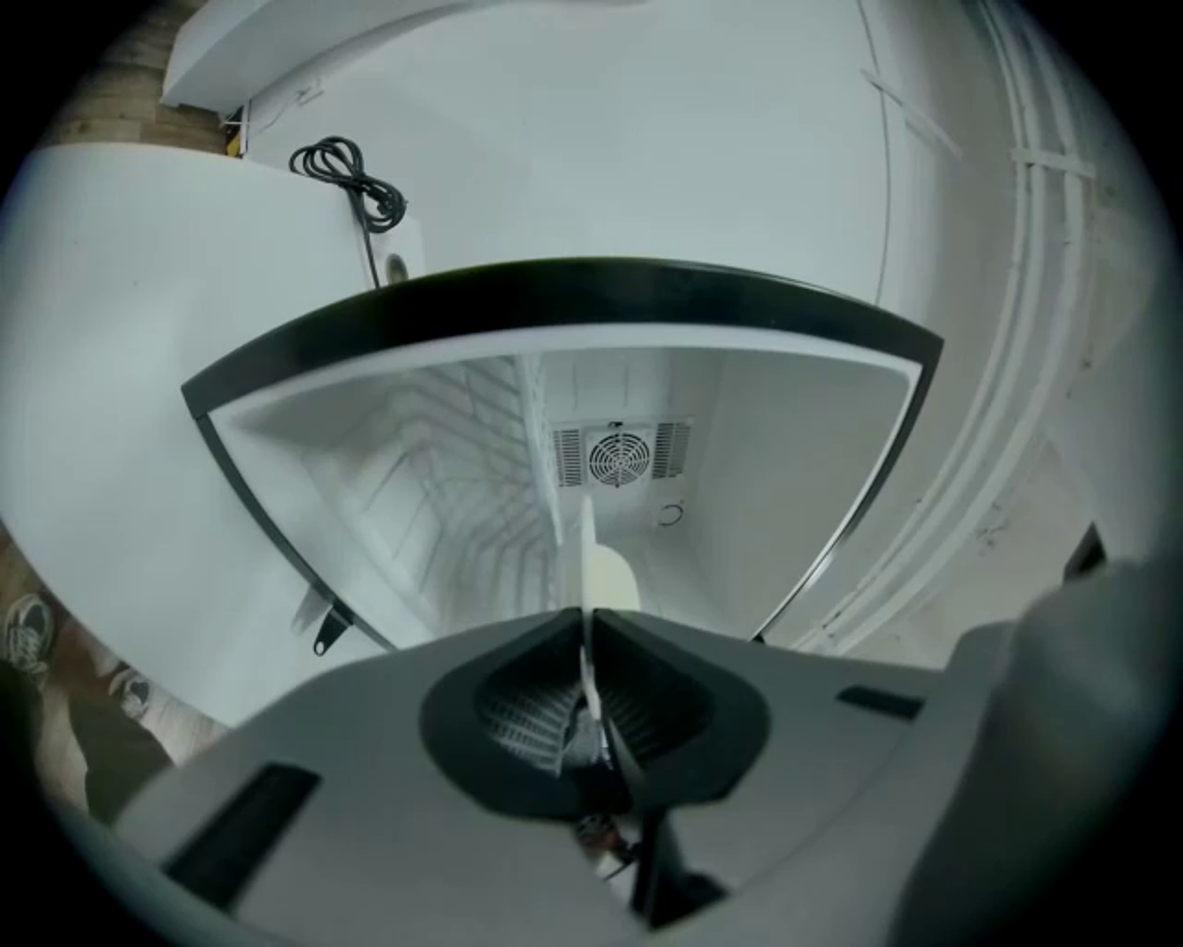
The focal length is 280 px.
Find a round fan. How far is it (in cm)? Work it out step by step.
Pixel: (623, 454)
Endpoints: (594, 477), (644, 441)
Apparent size = sqrt((644 - 594)^2 + (477 - 441)^2) = 62 px
Actual size: about 8.0 cm
Distance = focal length * actual size / apparent size = 280 * 8.0 / 62 = 36.1 cm
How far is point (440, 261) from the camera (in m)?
0.377
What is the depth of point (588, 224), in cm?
37.7
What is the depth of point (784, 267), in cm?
45.2
